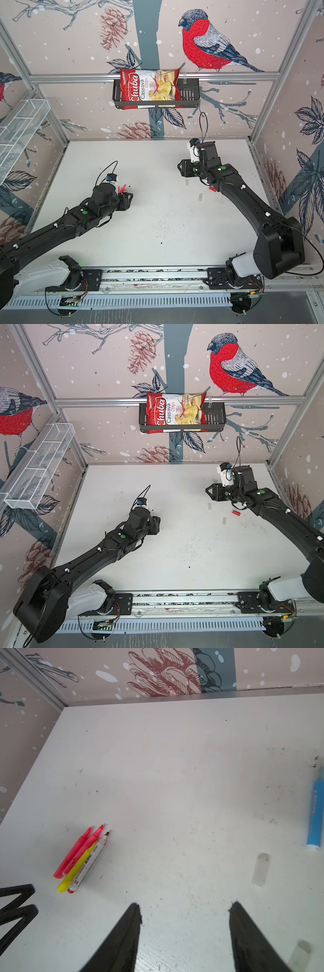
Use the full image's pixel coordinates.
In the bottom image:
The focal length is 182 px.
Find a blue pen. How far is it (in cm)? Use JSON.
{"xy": [316, 813], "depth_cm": 25.8}
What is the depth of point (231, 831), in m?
0.30
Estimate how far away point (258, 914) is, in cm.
25.3
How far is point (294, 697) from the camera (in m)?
0.35
